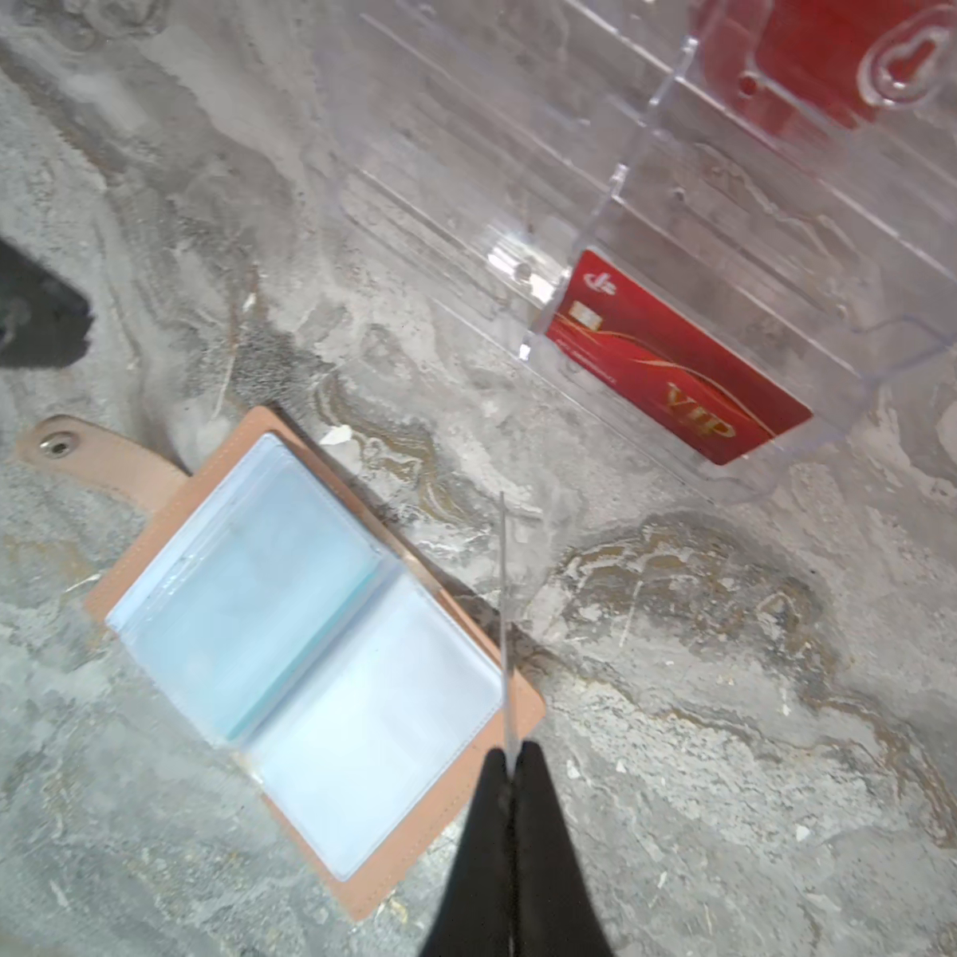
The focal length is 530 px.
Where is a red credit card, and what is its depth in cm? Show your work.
Pixel: (622, 333)
Edge pixels: (566, 292), (767, 440)
Size in pixels = sqrt((767 - 566)^2 + (440 - 292)^2) = 250 px
Real size ≈ 8.4 cm
Depth = focal length * real size / size in pixels = 530 * 8.4 / 250 = 17.8 cm
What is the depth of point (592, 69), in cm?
21.7
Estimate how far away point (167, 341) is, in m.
0.218
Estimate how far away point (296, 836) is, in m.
0.204
